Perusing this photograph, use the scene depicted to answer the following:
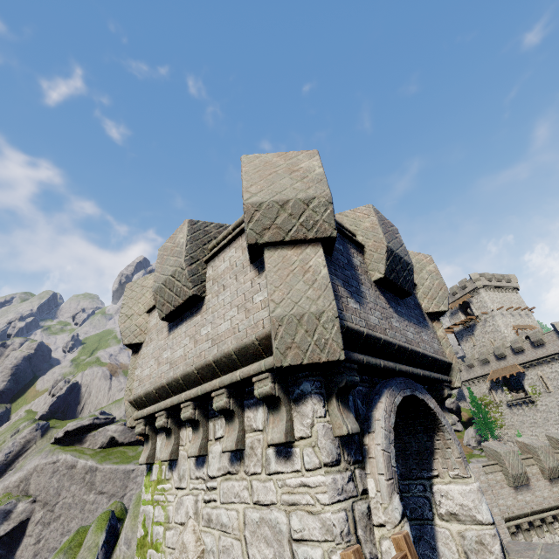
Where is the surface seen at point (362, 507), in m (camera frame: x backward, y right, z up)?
(-3.29, 0.97, -2.69)

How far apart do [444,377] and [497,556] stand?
2.90m

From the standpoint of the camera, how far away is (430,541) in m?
5.32

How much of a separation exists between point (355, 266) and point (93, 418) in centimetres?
6706

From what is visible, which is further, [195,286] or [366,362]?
[195,286]

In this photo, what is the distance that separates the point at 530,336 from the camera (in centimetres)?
4069

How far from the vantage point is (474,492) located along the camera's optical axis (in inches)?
201

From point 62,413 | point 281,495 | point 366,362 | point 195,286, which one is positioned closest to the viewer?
point 281,495

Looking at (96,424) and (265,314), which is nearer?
(265,314)

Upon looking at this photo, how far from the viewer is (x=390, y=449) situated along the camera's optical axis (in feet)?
12.4

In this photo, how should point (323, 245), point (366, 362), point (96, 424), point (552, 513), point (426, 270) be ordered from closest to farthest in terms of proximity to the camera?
point (366, 362)
point (323, 245)
point (426, 270)
point (552, 513)
point (96, 424)

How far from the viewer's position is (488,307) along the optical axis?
174ft

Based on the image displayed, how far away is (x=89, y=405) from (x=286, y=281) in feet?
300

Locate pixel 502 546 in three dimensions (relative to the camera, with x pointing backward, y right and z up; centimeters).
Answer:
(-479, 383, -458)

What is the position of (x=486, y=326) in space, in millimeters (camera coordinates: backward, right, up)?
(-53344, 39591, -8918)

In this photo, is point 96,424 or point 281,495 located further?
point 96,424

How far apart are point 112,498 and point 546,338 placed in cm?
6855

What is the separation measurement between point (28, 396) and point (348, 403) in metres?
105

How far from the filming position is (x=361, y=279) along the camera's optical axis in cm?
515

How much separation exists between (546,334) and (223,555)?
5230 centimetres

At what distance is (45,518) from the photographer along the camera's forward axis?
4316 cm

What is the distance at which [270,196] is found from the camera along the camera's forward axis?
428 cm

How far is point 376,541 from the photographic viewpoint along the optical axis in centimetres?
321
